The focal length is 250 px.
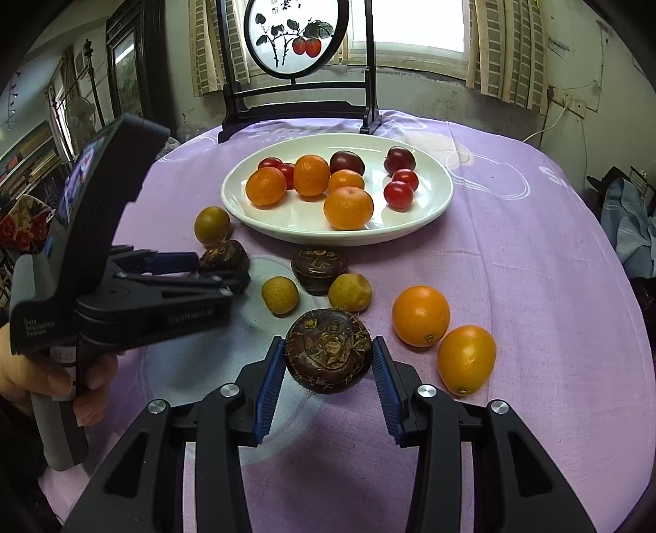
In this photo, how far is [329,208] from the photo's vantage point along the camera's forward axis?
20.8 cm

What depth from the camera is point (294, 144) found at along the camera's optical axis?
33.3 centimetres

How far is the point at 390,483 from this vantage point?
0.323 feet

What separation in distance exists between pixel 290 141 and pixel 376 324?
301 millimetres

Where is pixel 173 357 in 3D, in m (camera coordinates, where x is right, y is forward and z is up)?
(-0.115, 0.155, -0.058)

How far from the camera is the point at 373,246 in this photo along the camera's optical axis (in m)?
0.219

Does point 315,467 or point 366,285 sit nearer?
point 315,467

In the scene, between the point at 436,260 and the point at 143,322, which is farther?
the point at 436,260

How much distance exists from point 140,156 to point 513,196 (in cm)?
38.5

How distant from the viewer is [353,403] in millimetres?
133

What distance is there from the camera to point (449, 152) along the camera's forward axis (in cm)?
34.6

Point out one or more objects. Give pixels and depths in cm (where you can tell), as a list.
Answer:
- framed round screen (295,39)
- purple cloth (533,287): 17.1 cm
- dark brown water chestnut (328,351)
- white plate (434,204)

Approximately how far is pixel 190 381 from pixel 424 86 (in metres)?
1.174

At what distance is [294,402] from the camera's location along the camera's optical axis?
0.136 meters

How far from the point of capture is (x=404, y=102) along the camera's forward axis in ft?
2.805

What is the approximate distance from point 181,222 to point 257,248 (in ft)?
0.433

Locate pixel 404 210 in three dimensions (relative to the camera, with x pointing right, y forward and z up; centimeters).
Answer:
(7.7, 24.2, 6.9)

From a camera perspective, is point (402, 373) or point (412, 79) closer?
point (402, 373)
